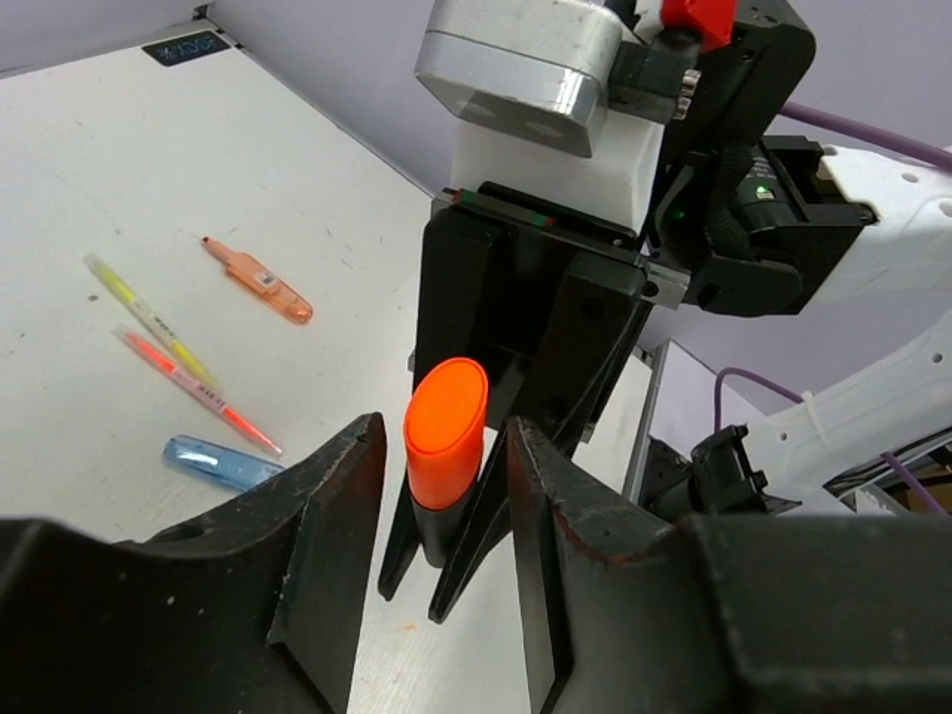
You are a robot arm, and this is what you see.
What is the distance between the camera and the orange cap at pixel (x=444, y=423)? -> Along the camera's viewing axis, the orange cap at pixel (x=444, y=423) is 5.0 in out.
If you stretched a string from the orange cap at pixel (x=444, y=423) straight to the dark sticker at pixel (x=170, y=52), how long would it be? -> The orange cap at pixel (x=444, y=423) and the dark sticker at pixel (x=170, y=52) sit about 27.8 in from each other.
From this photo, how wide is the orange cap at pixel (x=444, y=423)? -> Side to side, the width of the orange cap at pixel (x=444, y=423) is about 0.7 in.
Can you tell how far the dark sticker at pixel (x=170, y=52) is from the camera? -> The dark sticker at pixel (x=170, y=52) has a depth from the camera of 25.3 in.
